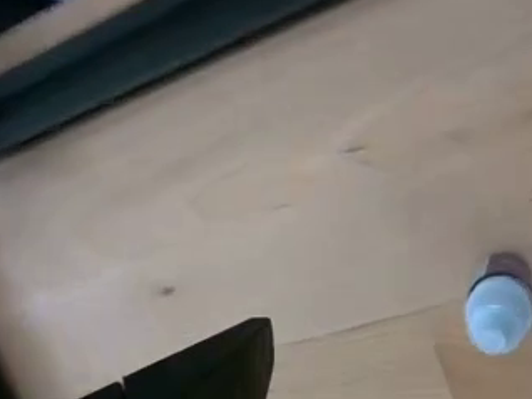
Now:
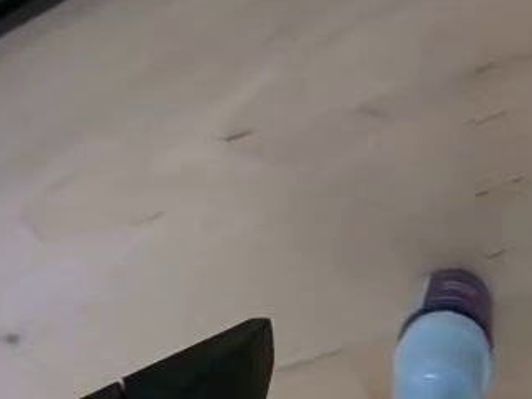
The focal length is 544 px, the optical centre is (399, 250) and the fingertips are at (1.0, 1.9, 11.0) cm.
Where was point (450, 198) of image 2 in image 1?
[509, 201]
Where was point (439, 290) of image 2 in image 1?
[496, 264]
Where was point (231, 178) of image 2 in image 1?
[347, 180]
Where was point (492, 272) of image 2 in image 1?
out of view
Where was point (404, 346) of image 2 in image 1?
[472, 297]
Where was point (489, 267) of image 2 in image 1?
out of view
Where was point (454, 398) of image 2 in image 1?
[509, 326]
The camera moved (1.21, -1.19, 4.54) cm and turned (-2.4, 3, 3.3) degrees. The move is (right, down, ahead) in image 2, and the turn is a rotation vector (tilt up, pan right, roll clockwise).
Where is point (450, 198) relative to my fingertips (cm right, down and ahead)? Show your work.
In image 1: (509, 201)
Lens distortion: small
Without the rotation = (509, 201) rotated by (2.4, -3, -3.3) degrees = (476, 173)
Shift in x = 476 - 450 = 26 px
Pixels from centre = 476 - 399 = 77 px
Depth = (focal length * move right - pixels from centre * move ahead) / shift = (544 * 1.21 - 77 * 4.54) / 26 = (658.24 - 349.58) / 26 = 308.66 / 26 = 11.9 cm
Right of the camera = (x - centre x) * depth / focal length = (450 - 399) * 11.9 / 544 = 1.1 cm
Down from the camera = (y - centre y) * depth / focal length = (198 - 250) * 11.9 / 544 = -1.1 cm
From the fingertips = (right, down, depth) - fingertips = (1.1, -1.1, 11.9) - (1.0, 1.9, 11.0) = (0.1, -3.0, 0.9) cm
Between the fingers? no
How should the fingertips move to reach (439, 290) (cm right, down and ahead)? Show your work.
In image 1: (496, 264)
Lens distortion: small
Without the rotation = (496, 264) rotated by (2.4, -3, -3.3) degrees = (467, 236)
Shift in y = 236 - 290 = -54 px
Pixels from centre = 236 - 250 = -14 px
Depth = (focal length * move down - pixels from centre * move ahead) / shift = (544 * (-1.19) - (-14) * 4.54) / (-54) = (-647.36 - (-63.56)) / (-54) = -583.8 / (-54) = 10.8 cm
Right of the camera = (x - centre x) * depth / focal length = (439 - 399) * 10.8 / 544 = 0.8 cm
Down from the camera = (y - centre y) * depth / focal length = (290 - 250) * 10.8 / 544 = 0.8 cm
From the fingertips = (right, down, depth) - fingertips = (0.8, 0.8, 10.8) - (1.0, 1.9, 11.0) = (-0.2, -1.1, -0.2) cm
Between the fingers? maybe
